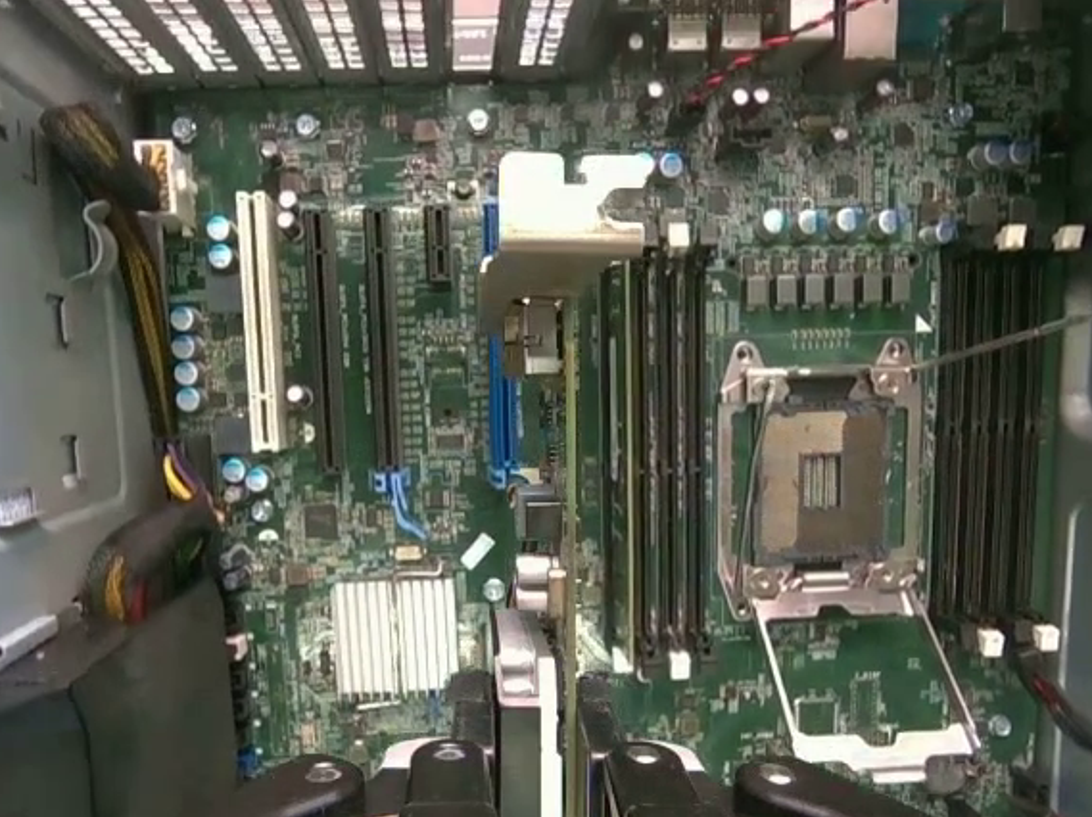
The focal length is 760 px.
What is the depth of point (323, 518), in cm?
27.2
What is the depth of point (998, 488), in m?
0.277
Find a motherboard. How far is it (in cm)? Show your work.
Position in the image: (695, 445)
Edge pixels: (179, 393), (1047, 424)
Apparent span = sqrt((1047 - 179)**2 + (424 - 393)**2) = 869 px
Real span ~ 31.4 cm
Distance = focal length * real span / apparent span = 760 * 31.4 / 869 = 27.5 cm
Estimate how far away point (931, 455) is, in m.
0.280
